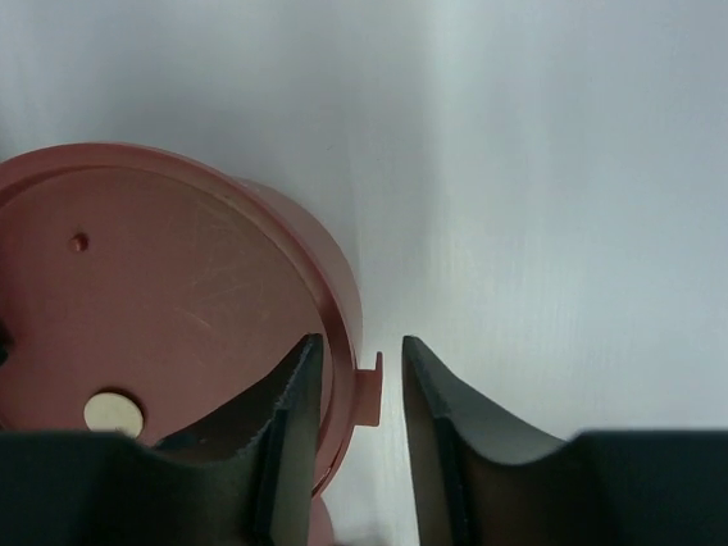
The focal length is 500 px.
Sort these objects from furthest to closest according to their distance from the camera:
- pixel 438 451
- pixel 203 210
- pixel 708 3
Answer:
1. pixel 708 3
2. pixel 203 210
3. pixel 438 451

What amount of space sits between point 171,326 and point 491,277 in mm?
158

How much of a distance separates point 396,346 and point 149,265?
14.2 centimetres

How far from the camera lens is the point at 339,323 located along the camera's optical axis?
160 mm

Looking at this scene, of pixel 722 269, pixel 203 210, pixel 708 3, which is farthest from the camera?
pixel 722 269

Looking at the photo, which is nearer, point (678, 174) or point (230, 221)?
point (230, 221)

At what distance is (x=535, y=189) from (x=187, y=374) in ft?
0.59

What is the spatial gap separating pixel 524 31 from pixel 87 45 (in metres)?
0.21

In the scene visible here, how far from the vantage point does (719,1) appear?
0.744ft

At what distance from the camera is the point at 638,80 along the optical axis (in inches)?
9.24

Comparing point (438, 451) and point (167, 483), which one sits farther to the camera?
point (438, 451)

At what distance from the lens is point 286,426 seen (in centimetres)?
9.0

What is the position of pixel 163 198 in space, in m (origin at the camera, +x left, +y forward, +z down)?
(0.061, 0.152, -0.023)

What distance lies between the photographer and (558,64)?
0.23 metres

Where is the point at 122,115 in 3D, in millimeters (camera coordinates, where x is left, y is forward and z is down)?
(120, 249, -78)

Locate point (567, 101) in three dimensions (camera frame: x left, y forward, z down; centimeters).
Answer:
(-9.7, 23.8, -8.1)

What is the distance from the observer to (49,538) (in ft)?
0.10

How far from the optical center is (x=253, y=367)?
0.17 m

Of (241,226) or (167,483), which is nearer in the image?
(167,483)

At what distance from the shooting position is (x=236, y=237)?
0.512ft

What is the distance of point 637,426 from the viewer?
268 millimetres

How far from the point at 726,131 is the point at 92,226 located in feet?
0.90

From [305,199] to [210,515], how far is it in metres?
0.21
